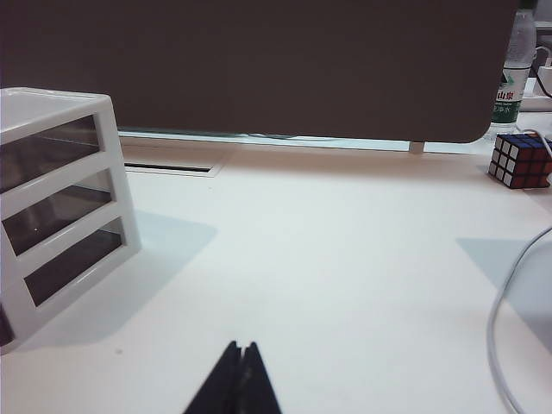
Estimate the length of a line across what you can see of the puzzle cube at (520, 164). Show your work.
Physical span ≈ 7.6 cm
Endpoints: (520, 133), (520, 188)
Span in pixels = 188 - 133 = 55 px
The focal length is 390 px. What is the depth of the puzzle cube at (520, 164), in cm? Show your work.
Depth = focal length · physical span / span in pixels = 390 · 7.6 / 55 = 53.9 cm
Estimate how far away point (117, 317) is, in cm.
33.1
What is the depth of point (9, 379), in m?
0.277
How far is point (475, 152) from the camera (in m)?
0.663
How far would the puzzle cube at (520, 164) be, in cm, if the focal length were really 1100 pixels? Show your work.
Depth = focal length · physical span / span in pixels = 1100 · 7.6 / 55 = 152.0 cm
